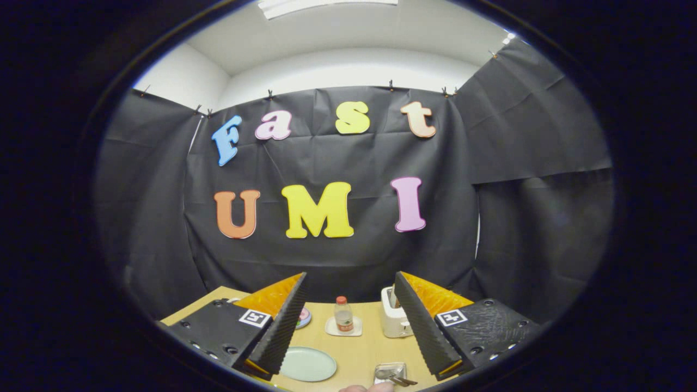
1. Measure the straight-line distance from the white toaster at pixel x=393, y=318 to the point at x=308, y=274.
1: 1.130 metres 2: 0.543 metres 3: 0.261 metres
2
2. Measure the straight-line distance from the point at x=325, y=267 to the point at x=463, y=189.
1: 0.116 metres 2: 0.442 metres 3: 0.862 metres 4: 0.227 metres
3
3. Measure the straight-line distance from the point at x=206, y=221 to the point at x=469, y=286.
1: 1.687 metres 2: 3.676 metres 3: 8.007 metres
1
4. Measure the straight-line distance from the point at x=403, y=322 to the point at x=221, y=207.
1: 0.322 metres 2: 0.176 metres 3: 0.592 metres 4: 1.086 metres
4
